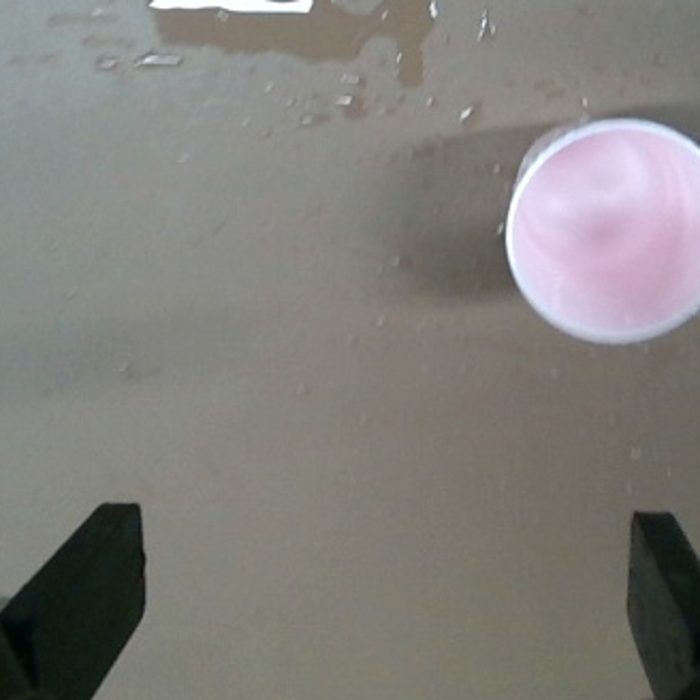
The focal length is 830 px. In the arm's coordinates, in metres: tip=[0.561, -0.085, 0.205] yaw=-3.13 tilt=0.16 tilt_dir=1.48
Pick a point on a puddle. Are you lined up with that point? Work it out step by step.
Puddle: pixel (203, 9)
Going straight down, the gripper lands at: (424, 268)
Error right in the image ≈ -0.088 m
Error up in the image ≈ 0.114 m
Image right, in the arm's axes = (cos(yaw), sin(yaw)) = (cos(-3.13), sin(-3.13)) = (-1.000, -0.012)
Image up, in the arm's axes = (-sin(yaw), cos(yaw)) = (0.012, -1.000)
Move = error right × image right + error up × image up = -0.088 × (-1.000, -0.012) + 0.114 × (0.012, -1.000) = (0.089, -0.113) m
New position = tip + move = (0.561, -0.085) + (0.089, -0.113) = (0.650, -0.198) m
Distance to move = √(0.089² + (-0.113)²) = 0.144 m
Lined up (within 0.02 m)? 0.144 ≥ 0.02, so no
